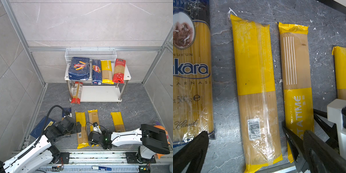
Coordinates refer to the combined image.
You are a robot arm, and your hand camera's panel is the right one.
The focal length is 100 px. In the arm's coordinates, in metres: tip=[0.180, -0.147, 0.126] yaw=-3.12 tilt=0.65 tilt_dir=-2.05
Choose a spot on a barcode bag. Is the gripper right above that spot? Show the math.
Barcode bag: pixel (253, 75)
Spot straight below the gripper: (236, 113)
Offset right in the picture ~ 0.029 m
Offset up in the picture ~ 0.074 m
Picture right, in the arm's axes = (cos(yaw), sin(yaw)) = (cos(-3.12), sin(-3.12)) = (-1.000, -0.022)
Picture up, in the arm's axes = (-sin(yaw), cos(yaw)) = (0.022, -1.000)
Move = offset right * picture right + offset up * picture up = 0.029 * (-1.000, -0.022) + 0.074 * (0.022, -1.000) = (-0.027, -0.075) m
New position = tip + move = (0.180, -0.147) + (-0.027, -0.075) = (0.153, -0.222) m
Distance to move = sqrt((-0.027)**2 + (-0.075)**2) = 0.080 m
Lined up (within 0.02 m)? 0.080 >= 0.02, so no
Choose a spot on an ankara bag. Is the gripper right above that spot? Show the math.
Ankara bag: pixel (184, 75)
Spot straight below the gripper: (236, 113)
Offset right in the picture ~ -0.086 m
Offset up in the picture ~ 0.067 m
Picture right, in the arm's axes = (cos(yaw), sin(yaw)) = (cos(-3.12), sin(-3.12)) = (-1.000, -0.022)
Picture up, in the arm's axes = (-sin(yaw), cos(yaw)) = (0.022, -1.000)
Move = offset right * picture right + offset up * picture up = -0.086 * (-1.000, -0.022) + 0.067 * (0.022, -1.000) = (0.087, -0.065) m
New position = tip + move = (0.180, -0.147) + (0.087, -0.065) = (0.267, -0.212) m
Distance to move = sqrt(0.087**2 + (-0.065)**2) = 0.109 m
Lined up (within 0.02 m)? 0.109 >= 0.02, so no
